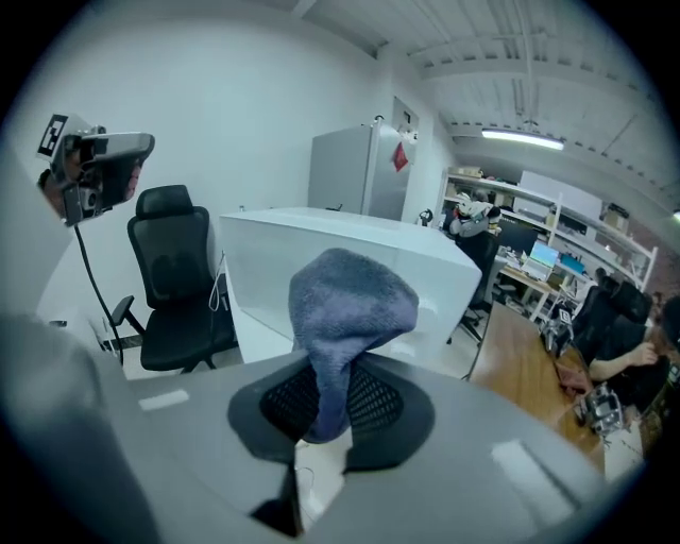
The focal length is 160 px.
Which sits closer to the camera, the spot at pixel (446, 155) or the spot at pixel (236, 302), in this frame? Answer: The spot at pixel (236, 302).
Is the spot at pixel (203, 351) nearer the camera than the spot at pixel (301, 155) is? Answer: Yes.
does the spot at pixel (337, 181) exceed 600mm in distance from the camera Answer: Yes.
Is the spot at pixel (453, 223) less than 720mm from the camera? Answer: No.
